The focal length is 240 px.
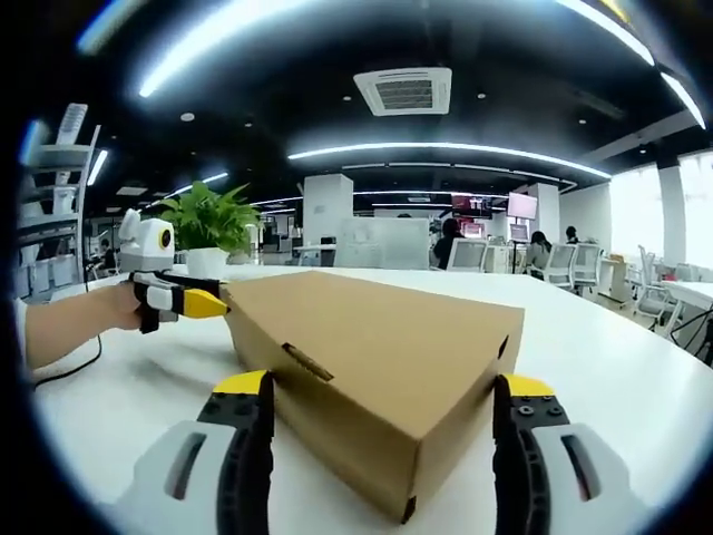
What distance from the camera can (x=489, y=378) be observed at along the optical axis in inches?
3.76

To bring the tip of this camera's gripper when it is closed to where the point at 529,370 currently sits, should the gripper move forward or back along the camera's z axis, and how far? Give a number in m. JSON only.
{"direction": "forward", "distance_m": 0.093}

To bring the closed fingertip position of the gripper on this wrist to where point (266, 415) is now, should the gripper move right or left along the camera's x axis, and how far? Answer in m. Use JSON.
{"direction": "left", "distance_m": 0.058}

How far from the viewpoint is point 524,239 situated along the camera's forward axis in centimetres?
305.9

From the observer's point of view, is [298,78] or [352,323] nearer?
[352,323]

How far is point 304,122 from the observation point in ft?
8.85

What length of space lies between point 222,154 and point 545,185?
23.356ft

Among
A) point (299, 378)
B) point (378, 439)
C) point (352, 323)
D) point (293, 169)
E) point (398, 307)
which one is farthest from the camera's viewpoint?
point (293, 169)

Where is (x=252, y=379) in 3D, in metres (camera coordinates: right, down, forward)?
(-0.059, 0.052, 0.092)

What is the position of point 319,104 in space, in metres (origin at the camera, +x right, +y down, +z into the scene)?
(-0.692, -2.079, 2.304)

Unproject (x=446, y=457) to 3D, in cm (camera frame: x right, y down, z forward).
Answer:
(3.2, 8.4, 7.7)

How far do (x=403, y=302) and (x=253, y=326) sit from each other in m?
0.11

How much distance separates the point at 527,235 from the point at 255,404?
3.90m

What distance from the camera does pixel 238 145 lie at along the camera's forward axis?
302.0cm

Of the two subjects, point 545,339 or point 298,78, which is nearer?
point 545,339

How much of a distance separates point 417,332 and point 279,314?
0.10 metres

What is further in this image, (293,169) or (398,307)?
(293,169)

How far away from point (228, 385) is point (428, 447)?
0.288 ft

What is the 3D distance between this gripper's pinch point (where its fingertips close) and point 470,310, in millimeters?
68

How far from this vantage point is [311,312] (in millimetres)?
160

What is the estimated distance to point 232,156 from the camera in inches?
131.44

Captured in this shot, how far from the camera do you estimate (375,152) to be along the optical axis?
403.0cm

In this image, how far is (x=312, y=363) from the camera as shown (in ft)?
0.32

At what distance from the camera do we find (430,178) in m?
4.99

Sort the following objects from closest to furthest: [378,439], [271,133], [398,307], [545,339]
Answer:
1. [378,439]
2. [398,307]
3. [545,339]
4. [271,133]

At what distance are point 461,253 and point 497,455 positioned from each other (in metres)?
2.34

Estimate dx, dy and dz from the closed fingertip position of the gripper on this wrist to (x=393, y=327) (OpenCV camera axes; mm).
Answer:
(0, -22, 9)
